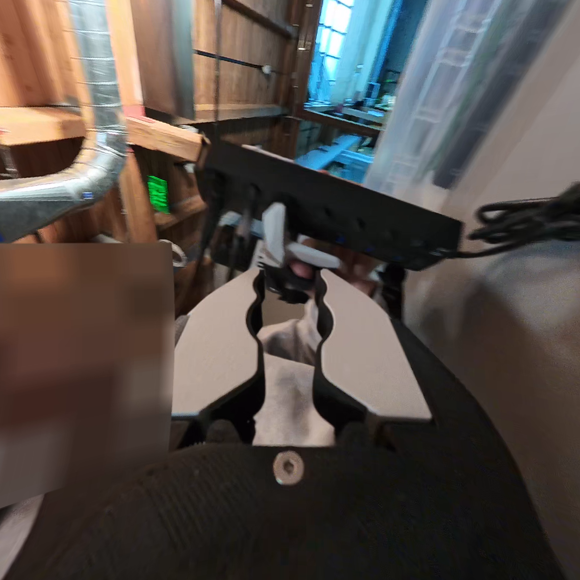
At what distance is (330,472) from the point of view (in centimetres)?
5.0

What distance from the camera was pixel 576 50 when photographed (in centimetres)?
17.0

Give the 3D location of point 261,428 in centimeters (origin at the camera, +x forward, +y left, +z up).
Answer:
(32.4, 3.5, -16.8)

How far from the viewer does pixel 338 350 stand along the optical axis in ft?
0.269

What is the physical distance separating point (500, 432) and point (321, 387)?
100 millimetres

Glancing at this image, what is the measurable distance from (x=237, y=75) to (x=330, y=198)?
17.345 feet

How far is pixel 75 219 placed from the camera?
261.4 cm

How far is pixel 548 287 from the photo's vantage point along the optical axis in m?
0.120

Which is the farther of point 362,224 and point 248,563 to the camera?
point 362,224

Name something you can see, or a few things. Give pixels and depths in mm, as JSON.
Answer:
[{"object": "hub", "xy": [350, 207], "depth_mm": 157}, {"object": "coil", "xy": [537, 217], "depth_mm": 117}]

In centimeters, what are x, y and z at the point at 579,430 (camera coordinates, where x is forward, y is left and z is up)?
(8.7, -9.5, -4.6)

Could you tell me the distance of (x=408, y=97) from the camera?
26.8 centimetres

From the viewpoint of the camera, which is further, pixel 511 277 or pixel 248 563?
pixel 511 277

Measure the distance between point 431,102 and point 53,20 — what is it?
3.087m

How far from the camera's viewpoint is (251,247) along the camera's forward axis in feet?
0.985

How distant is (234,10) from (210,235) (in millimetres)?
5100

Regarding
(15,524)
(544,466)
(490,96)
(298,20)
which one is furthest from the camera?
(298,20)

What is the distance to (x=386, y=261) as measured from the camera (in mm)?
196
